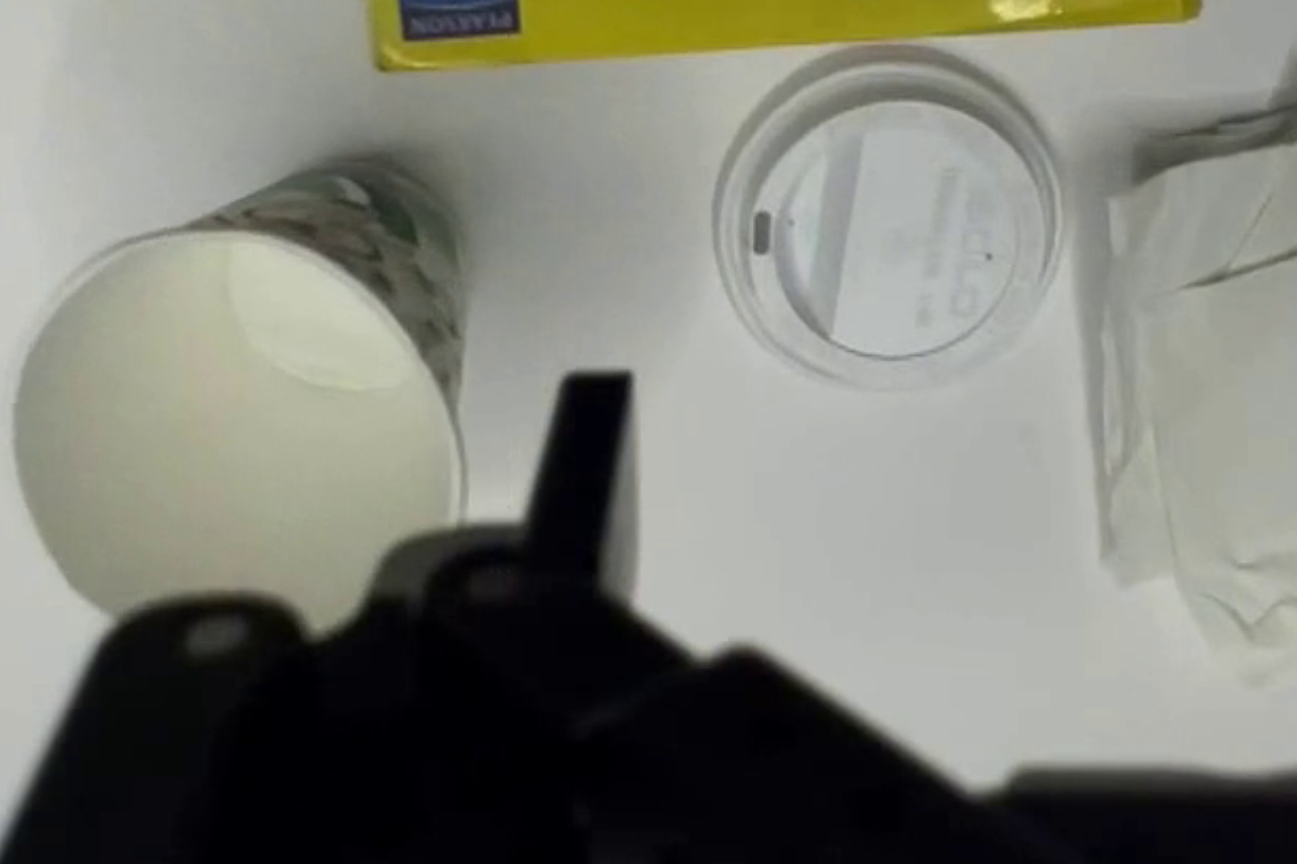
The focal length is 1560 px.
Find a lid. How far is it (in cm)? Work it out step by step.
Pixel: (890, 226)
Edges: (716, 219), (1060, 219)
Size in the image = 1060 − 716 = 344 px
Physical size ≈ 8.8 cm
Distance from the camera = focal length × physical size / size in the image = 1560 × 8.8 / 344 = 39.9 cm
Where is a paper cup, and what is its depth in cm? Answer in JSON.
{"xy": [240, 374], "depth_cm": 37.7}
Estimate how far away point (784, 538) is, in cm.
43.0
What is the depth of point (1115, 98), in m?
0.402
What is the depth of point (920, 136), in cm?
39.2
